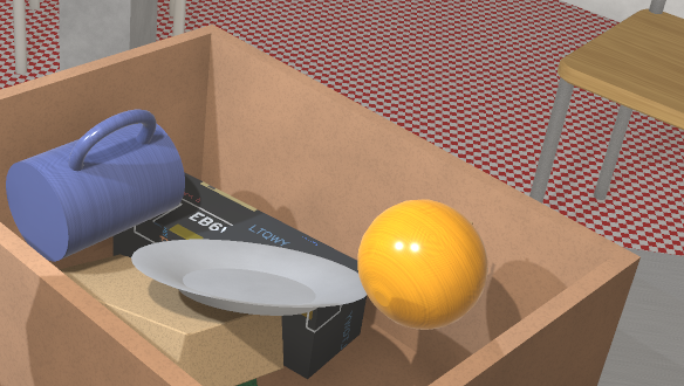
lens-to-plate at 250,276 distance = 74.7 centimeters
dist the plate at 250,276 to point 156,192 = 10.6 centimeters
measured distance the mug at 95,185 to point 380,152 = 20.4 centimeters
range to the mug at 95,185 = 76.4 centimeters
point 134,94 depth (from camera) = 86.1 centimeters
